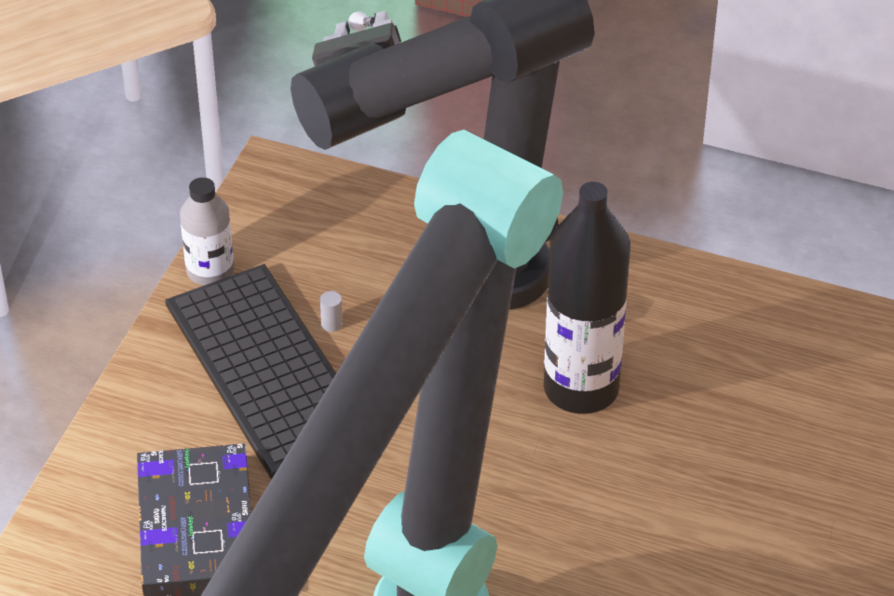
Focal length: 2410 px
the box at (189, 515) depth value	2.6 meters.
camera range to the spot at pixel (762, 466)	2.7 meters.
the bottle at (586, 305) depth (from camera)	2.6 meters.
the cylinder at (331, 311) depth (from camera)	2.8 meters.
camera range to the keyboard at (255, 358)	2.8 meters.
